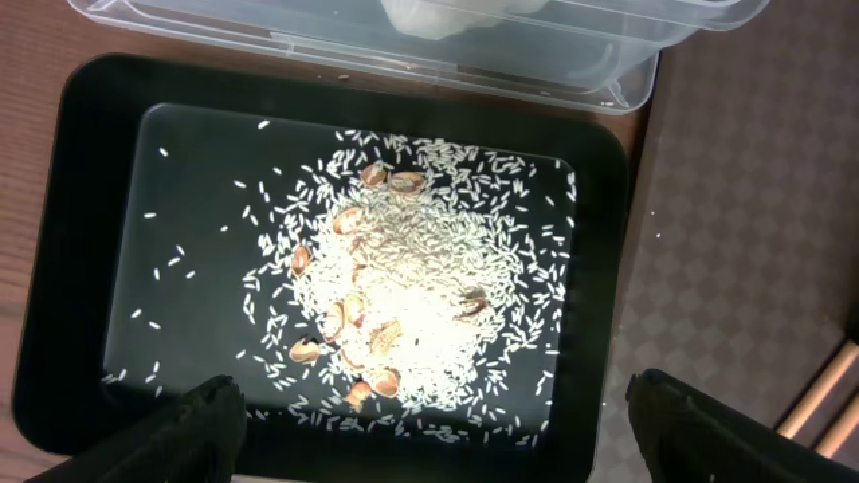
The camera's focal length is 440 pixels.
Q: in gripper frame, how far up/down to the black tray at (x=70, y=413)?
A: 0.099 m down.
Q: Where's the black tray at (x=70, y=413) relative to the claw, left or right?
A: Left.
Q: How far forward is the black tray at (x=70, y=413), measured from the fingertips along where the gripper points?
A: 0.084 m.
